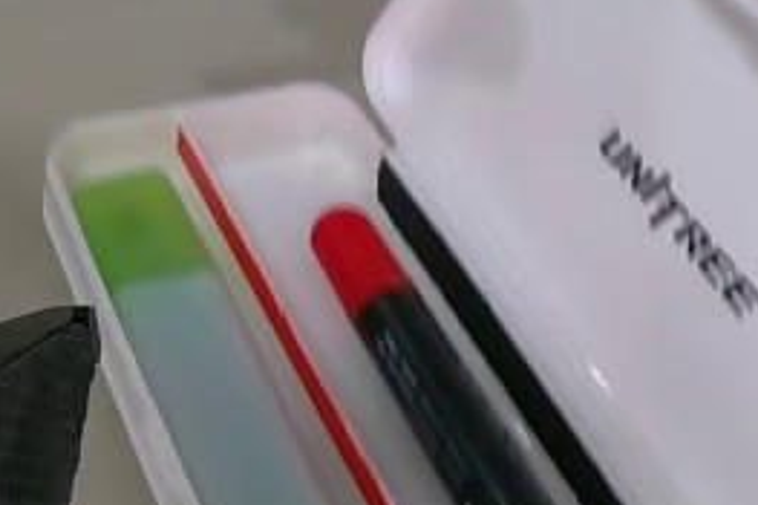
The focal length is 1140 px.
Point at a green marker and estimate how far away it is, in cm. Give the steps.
Position in the image: (260, 500)
Edges: (156, 397), (253, 354)
Size in pixels = √((253 - 156)² + (397 - 354)²) = 106 px
Physical size ≈ 2.3 cm
Depth = focal length · physical size / size in pixels = 1140 · 2.3 / 106 = 24.7 cm
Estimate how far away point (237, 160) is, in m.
0.300
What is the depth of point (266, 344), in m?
0.256
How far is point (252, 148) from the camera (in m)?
0.302
